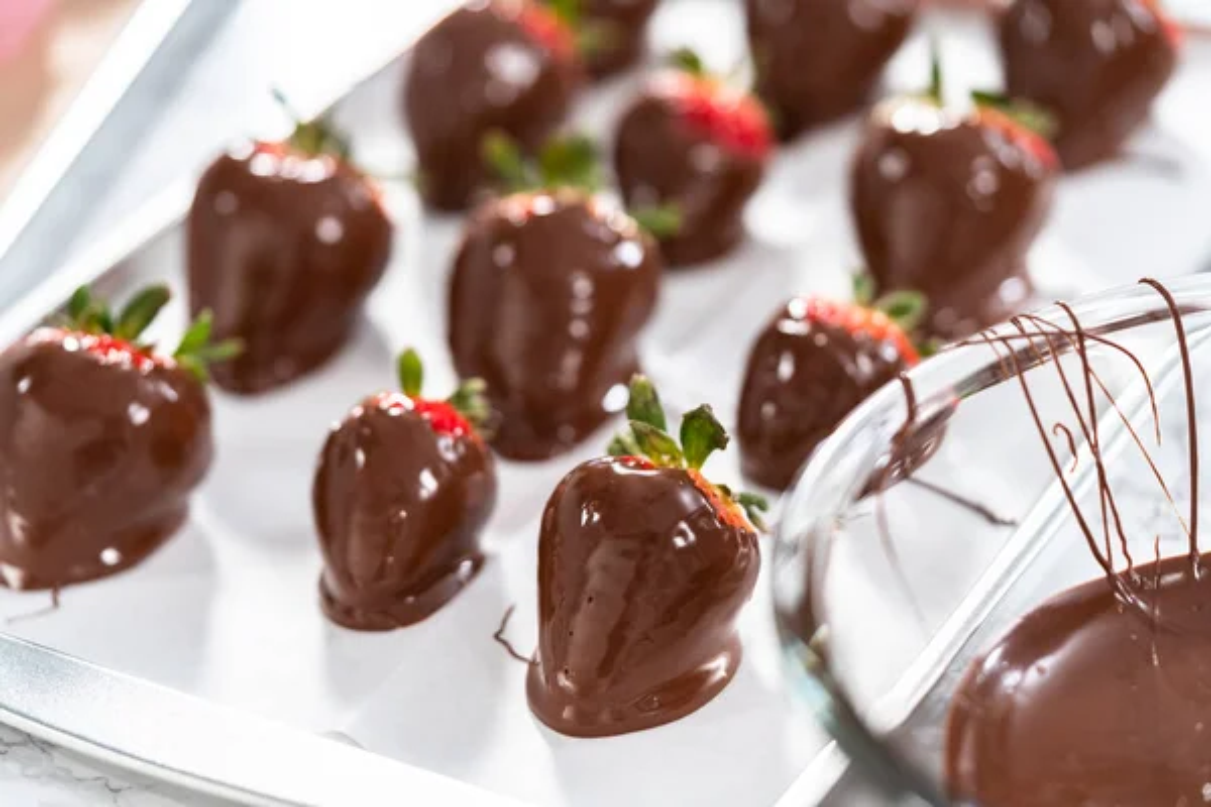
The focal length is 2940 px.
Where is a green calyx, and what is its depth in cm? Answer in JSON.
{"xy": [142, 319], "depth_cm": 50.4}
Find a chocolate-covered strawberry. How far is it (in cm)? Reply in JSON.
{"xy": [640, 580], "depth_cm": 44.6}
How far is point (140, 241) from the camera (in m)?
0.571
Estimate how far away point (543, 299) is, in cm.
52.4
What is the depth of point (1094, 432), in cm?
46.5
